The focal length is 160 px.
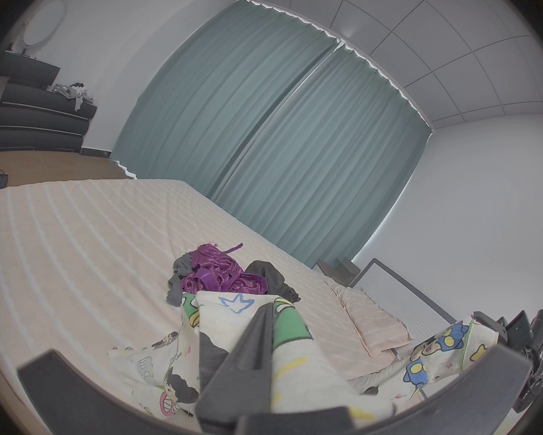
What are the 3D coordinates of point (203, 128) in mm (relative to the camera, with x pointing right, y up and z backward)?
(-724, 944, -1493)

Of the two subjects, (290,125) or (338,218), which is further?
(338,218)

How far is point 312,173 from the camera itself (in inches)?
62.66

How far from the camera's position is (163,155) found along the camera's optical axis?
1.542m

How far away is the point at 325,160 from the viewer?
1.564 m

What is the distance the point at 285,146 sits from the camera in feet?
5.032

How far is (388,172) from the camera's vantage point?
1.590m

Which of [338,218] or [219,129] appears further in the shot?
[338,218]

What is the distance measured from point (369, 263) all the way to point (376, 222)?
0.551 meters

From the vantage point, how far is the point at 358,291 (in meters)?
1.234

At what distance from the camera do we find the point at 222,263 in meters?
0.507

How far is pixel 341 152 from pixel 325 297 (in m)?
1.415

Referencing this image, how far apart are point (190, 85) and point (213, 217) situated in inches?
63.51

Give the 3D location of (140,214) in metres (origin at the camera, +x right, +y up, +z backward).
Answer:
(-0.523, 0.017, -0.531)

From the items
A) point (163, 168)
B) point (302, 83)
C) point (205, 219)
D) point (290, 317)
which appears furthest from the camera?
point (163, 168)

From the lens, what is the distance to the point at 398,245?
4.249ft

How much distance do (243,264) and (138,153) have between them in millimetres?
1941

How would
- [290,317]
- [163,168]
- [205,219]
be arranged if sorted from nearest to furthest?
[290,317] → [205,219] → [163,168]

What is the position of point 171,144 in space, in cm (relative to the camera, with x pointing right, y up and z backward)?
(-111.4, 82.4, -151.8)

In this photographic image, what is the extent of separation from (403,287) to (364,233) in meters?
0.853

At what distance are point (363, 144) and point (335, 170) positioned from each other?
1.523ft

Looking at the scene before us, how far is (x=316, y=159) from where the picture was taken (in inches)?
61.48

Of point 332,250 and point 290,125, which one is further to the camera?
point 332,250
